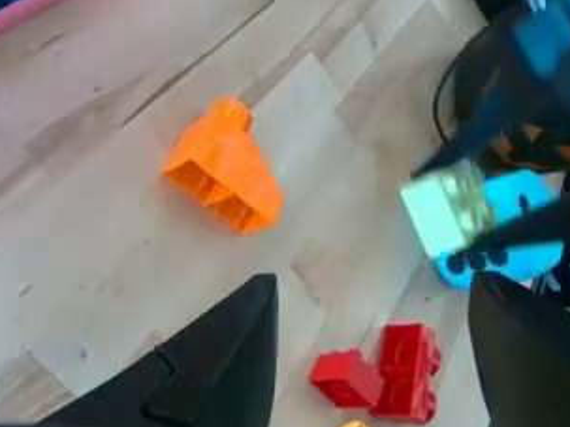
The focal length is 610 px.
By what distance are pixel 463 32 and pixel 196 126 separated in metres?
0.378

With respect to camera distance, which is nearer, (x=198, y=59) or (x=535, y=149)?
(x=198, y=59)

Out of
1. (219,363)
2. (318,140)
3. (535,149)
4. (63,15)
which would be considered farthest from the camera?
(535,149)

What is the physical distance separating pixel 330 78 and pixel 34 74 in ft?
0.724

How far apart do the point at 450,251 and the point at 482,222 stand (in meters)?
0.018

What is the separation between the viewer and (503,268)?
1.458 feet

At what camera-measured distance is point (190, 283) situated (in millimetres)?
342

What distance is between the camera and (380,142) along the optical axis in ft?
1.578

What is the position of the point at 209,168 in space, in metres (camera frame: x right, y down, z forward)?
(-0.040, -0.024, 0.329)

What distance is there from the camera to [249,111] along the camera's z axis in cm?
36.2

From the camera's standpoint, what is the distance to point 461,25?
61.4 centimetres

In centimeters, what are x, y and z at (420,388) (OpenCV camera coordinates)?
(8.9, 11.5, 39.9)

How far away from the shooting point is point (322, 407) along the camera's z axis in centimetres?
38.2

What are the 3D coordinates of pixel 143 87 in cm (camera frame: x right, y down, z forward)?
(-8.0, -7.2, 35.0)

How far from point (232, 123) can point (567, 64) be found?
8.39 inches

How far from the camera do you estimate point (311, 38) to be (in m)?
0.454

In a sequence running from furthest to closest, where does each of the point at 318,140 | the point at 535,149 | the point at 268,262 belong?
the point at 535,149
the point at 318,140
the point at 268,262

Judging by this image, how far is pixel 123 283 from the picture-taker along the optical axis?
317 millimetres

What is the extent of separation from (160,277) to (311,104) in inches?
6.98

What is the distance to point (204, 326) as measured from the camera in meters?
0.084

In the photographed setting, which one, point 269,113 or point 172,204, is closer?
point 172,204

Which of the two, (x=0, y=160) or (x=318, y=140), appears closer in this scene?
(x=0, y=160)

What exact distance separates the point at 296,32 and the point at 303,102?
55mm
